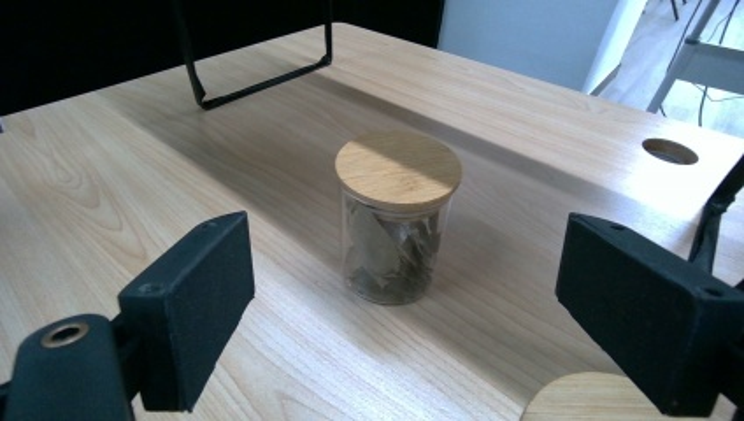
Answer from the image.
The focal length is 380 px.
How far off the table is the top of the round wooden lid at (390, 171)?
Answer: roughly 8.6 centimetres
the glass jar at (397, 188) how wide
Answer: roughly 5.5 centimetres
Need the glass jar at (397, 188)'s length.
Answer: roughly 10.3 centimetres
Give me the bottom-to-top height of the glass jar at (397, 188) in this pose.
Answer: roughly 8.6 centimetres
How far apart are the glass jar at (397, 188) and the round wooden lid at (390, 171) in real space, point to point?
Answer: roughly 1.5 centimetres
